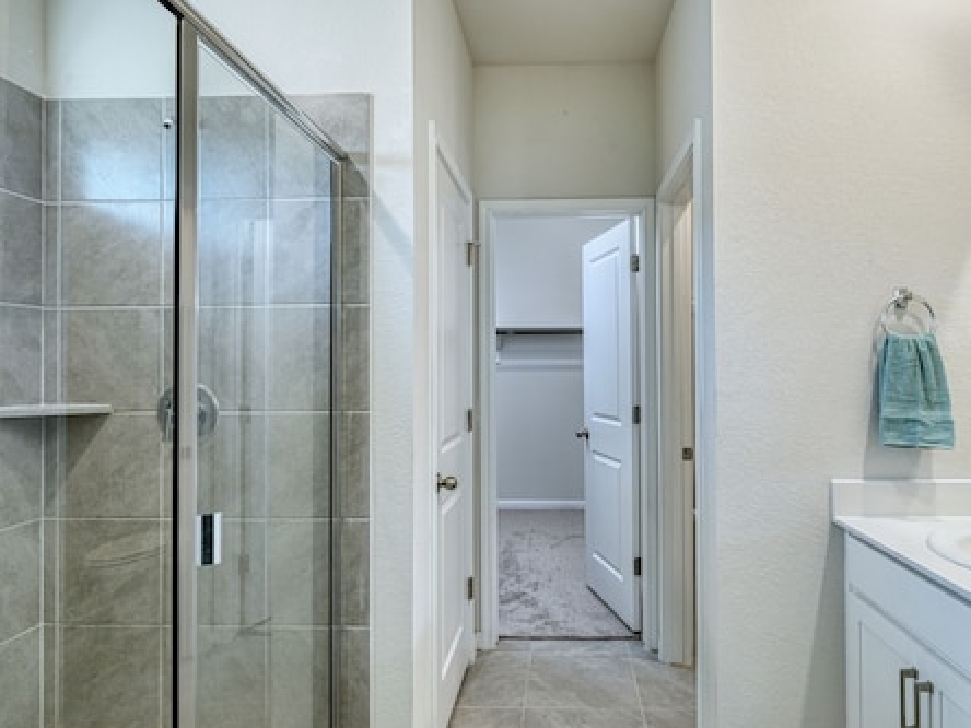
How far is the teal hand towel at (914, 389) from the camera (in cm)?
167.6
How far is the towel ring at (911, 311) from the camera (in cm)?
173.1
